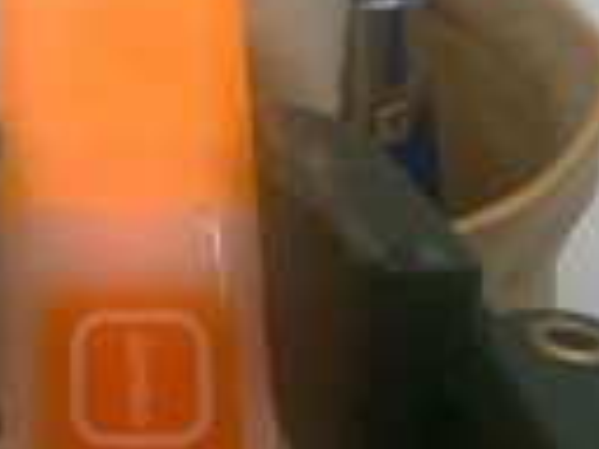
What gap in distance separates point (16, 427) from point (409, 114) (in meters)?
0.115

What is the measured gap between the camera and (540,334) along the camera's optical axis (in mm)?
77

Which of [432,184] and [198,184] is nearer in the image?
[198,184]

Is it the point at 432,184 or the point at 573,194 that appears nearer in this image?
the point at 573,194

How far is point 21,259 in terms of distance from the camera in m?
0.081

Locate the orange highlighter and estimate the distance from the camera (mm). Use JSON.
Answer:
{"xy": [124, 315], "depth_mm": 81}

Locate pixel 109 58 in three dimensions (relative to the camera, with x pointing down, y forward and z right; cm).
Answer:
(-1.4, 8.7, -1.6)

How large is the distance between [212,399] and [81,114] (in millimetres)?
26

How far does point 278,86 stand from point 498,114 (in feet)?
0.134

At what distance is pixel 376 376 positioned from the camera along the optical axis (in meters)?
0.077

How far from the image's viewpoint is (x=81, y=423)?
0.078 m

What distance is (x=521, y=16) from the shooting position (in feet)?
0.573

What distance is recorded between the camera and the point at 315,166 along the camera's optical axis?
3.41 inches

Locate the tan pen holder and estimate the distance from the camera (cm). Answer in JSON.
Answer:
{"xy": [521, 133], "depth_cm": 18.4}

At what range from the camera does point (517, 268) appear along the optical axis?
0.513 feet

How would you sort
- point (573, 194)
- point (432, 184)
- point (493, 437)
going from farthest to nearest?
1. point (432, 184)
2. point (573, 194)
3. point (493, 437)

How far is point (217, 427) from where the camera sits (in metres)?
0.081

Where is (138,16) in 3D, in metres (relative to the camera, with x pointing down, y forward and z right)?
(-0.018, 0.089, -0.014)
